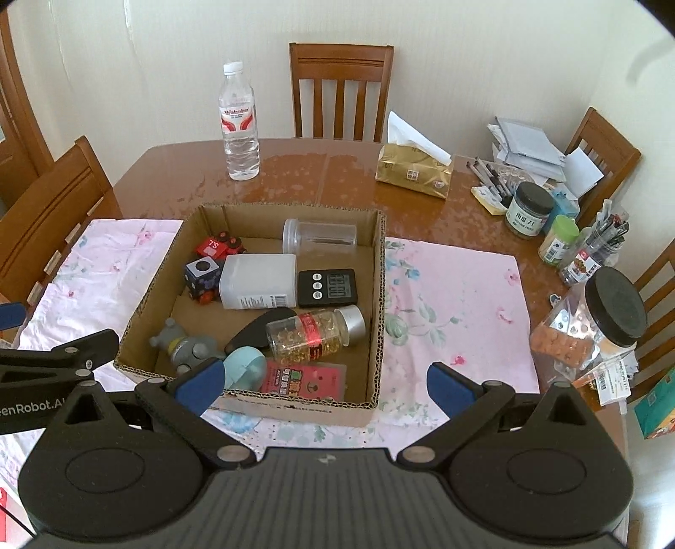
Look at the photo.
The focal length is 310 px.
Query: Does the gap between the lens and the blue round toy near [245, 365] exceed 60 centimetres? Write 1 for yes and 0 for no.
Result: 0
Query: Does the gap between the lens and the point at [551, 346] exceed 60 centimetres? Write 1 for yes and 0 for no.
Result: 0
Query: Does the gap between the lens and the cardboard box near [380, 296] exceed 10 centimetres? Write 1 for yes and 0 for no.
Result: 1
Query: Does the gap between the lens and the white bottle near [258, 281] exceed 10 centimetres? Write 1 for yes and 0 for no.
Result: 1
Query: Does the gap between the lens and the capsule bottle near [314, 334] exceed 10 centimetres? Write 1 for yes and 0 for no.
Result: 1
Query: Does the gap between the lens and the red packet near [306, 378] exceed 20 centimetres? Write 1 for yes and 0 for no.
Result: 1
